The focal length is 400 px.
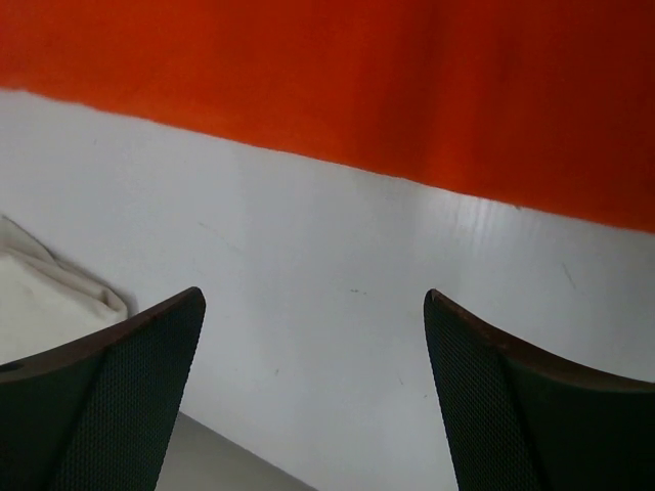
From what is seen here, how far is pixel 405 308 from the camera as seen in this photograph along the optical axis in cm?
25.8

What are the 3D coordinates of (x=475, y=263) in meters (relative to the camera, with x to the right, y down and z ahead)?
(0.080, 0.008, 0.218)

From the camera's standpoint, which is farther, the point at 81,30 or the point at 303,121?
the point at 81,30

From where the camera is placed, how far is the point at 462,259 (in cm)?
22.1

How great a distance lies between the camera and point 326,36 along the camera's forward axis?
7.55 inches

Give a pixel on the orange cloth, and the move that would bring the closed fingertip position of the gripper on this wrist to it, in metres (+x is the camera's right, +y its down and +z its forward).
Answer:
(358, 72), offset (0.021, -0.102, 0.044)

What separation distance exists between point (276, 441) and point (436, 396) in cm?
23.3

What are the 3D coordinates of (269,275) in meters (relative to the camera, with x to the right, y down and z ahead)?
(-0.044, 0.020, 0.308)

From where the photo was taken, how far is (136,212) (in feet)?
1.17

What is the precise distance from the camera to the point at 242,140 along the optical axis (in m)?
0.25

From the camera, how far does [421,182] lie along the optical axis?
20.8cm

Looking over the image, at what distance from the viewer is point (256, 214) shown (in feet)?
0.93

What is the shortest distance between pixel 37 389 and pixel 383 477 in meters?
0.38

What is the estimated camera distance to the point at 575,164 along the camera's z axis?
16.8 centimetres

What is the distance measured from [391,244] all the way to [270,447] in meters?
0.33

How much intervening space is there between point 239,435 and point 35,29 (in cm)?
44.3

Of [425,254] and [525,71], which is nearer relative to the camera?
[525,71]

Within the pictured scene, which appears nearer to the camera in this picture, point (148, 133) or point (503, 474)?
point (503, 474)
